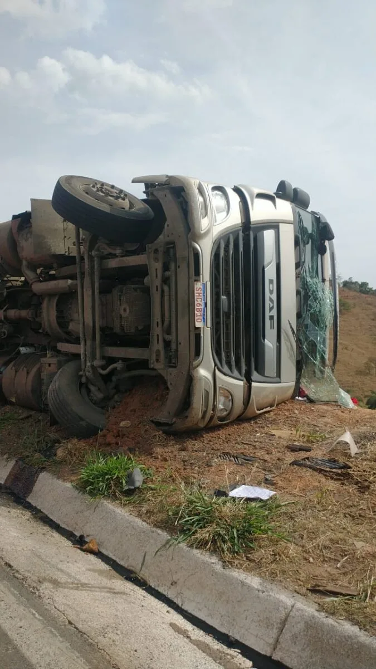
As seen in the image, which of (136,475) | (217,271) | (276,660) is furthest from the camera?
(217,271)

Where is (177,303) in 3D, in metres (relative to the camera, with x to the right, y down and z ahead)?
(-0.09, -0.27, 4.87)

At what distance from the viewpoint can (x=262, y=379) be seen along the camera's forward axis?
5449 mm

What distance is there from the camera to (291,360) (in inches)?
229

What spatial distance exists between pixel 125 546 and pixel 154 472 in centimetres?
80

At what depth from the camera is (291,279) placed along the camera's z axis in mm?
5758

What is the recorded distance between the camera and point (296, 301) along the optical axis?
19.2ft

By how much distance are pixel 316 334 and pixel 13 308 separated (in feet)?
13.6

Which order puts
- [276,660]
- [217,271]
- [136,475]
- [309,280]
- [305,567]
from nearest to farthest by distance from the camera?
1. [276,660]
2. [305,567]
3. [136,475]
4. [217,271]
5. [309,280]

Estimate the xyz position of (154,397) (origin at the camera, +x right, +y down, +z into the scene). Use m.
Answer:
(-0.31, 0.58, 5.29)

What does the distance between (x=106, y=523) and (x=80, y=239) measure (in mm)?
3183

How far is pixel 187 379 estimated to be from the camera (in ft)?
15.8

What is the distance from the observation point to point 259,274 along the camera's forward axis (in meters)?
5.41

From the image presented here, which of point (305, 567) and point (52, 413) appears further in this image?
point (52, 413)

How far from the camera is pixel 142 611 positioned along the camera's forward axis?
281 centimetres

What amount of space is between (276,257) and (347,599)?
143 inches

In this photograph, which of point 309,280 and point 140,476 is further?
point 309,280

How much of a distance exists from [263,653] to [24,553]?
1.69 metres

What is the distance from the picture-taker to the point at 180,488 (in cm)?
387

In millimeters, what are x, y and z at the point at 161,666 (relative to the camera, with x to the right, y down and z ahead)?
(-109, 1376, 2383)

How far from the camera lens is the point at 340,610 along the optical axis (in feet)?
7.97

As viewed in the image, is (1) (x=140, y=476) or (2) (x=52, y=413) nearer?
(1) (x=140, y=476)

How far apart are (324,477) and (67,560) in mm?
1814
